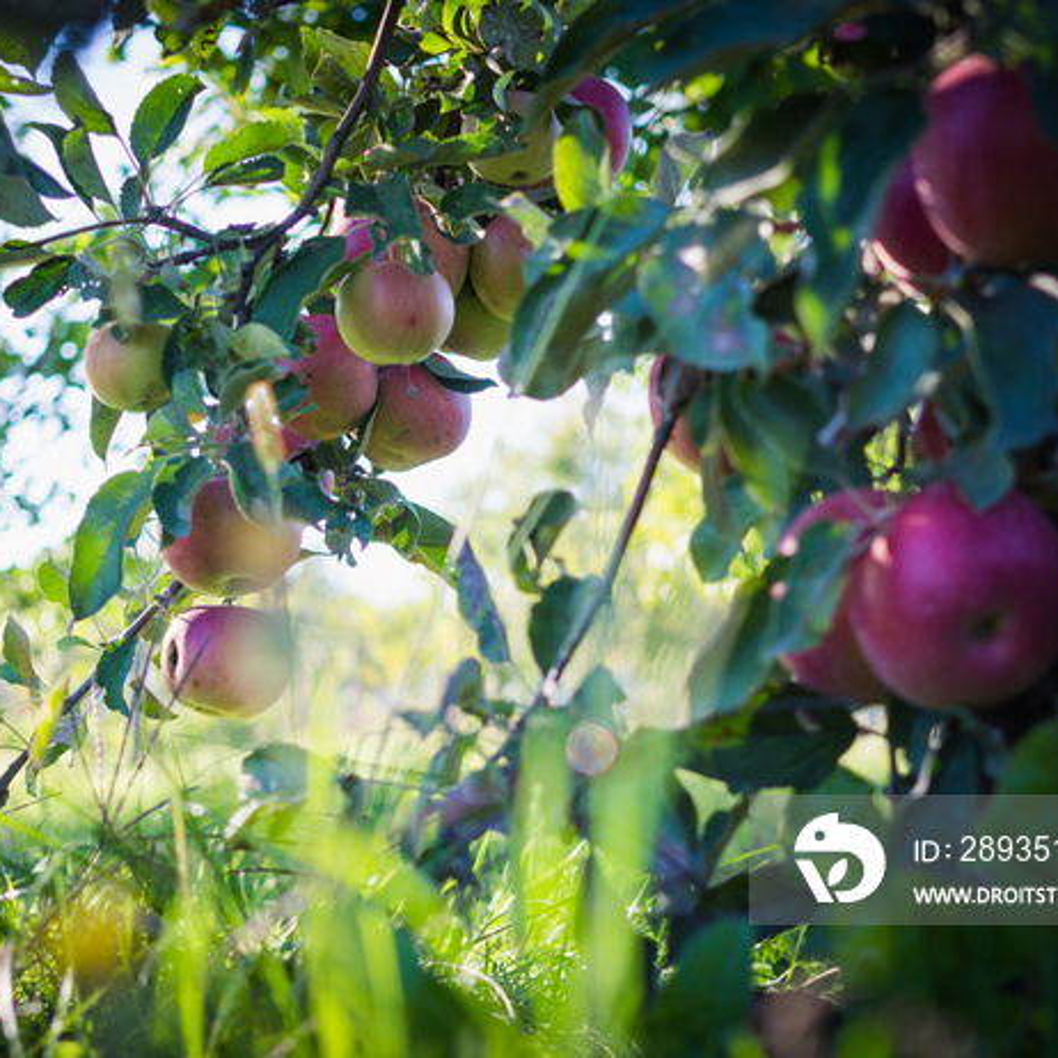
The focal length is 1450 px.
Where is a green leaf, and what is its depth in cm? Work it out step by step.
Pixel: (772, 745)
Edge pixels: (688, 756), (857, 733)
Span in pixels = √((857 - 688)² + (756 - 733)²) = 171 px
Physical span ≈ 6.7 cm
Depth = focal length × physical span / span in pixels = 1450 × 6.7 / 171 = 56.8 cm
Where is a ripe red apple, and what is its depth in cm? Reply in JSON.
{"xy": [1008, 175], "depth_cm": 45.7}
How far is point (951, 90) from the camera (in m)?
0.47
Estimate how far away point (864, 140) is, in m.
0.46
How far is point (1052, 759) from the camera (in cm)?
46.2
